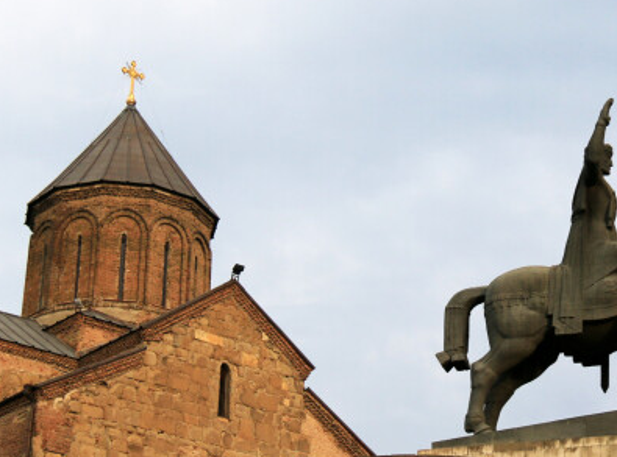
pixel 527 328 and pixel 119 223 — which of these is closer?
pixel 527 328

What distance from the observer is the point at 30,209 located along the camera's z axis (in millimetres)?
37558

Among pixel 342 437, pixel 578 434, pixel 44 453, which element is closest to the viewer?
pixel 578 434

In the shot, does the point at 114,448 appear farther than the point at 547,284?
Yes

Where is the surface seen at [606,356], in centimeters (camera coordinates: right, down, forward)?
(316, 136, 1765)

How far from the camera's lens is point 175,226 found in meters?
36.6

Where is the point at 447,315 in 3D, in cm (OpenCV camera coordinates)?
(149, 93, 1786)

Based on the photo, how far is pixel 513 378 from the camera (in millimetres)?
17543

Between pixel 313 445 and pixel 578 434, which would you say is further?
pixel 313 445

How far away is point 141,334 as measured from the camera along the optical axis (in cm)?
3082

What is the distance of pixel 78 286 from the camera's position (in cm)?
3567

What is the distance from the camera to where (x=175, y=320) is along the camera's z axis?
103 feet

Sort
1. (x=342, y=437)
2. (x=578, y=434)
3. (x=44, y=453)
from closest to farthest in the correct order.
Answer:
(x=578, y=434)
(x=44, y=453)
(x=342, y=437)

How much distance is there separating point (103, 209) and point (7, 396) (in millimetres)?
6597

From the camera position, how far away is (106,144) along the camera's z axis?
38499 mm

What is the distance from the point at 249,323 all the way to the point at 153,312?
335 cm

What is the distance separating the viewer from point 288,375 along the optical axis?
32.5m

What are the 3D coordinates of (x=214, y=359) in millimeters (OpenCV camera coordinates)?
(-1773, 2482, 31667)

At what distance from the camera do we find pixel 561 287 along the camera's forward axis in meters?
17.3

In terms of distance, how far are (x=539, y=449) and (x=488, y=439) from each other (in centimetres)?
62

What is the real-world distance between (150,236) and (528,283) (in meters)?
19.5

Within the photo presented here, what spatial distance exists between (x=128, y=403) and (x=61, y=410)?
1425mm

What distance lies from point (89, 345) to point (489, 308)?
17038 millimetres
